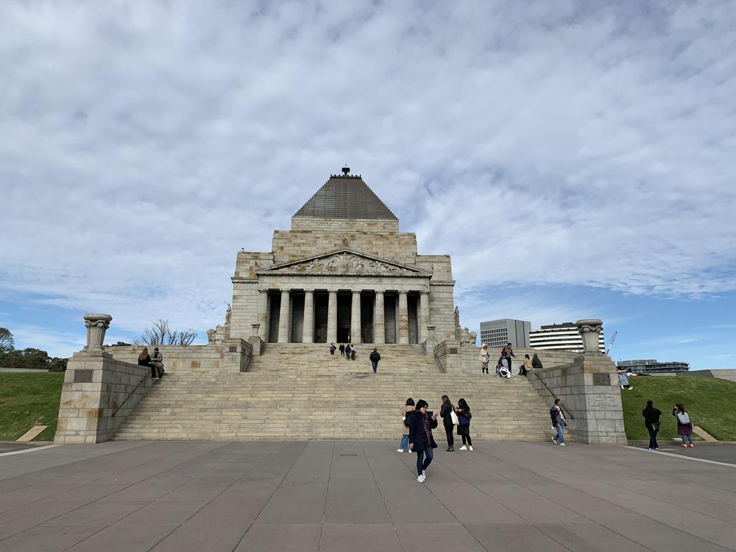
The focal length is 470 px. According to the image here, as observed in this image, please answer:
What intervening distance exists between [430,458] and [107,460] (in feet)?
29.0

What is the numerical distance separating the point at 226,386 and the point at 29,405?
889 centimetres

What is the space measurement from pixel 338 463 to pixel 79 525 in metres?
6.60

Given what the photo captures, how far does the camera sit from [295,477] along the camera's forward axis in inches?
398

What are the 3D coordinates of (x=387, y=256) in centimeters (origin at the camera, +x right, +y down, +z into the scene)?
(216, -216, 5266)

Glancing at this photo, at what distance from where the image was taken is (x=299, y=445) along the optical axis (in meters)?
16.0

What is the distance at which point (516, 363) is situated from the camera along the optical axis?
32.7m

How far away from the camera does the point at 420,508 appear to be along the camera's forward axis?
298 inches

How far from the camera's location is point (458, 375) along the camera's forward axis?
26.2 m

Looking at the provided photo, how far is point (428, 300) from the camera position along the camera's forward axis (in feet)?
161

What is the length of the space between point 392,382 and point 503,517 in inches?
696

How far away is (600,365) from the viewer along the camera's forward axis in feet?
59.6

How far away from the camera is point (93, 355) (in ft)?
60.6

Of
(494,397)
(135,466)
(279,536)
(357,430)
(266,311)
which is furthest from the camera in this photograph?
(266,311)

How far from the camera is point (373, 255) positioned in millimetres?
48531

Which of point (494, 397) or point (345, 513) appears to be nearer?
point (345, 513)

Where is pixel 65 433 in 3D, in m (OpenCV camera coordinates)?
(-10.96, 5.69, 17.19)

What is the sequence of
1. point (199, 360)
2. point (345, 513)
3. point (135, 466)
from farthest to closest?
point (199, 360) > point (135, 466) > point (345, 513)

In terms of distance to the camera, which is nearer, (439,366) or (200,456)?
(200,456)

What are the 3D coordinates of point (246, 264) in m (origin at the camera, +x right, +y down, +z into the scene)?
(-12.87, -1.21, 50.47)

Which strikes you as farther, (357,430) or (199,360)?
(199,360)

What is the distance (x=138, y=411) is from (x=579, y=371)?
18223mm

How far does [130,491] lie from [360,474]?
4601mm
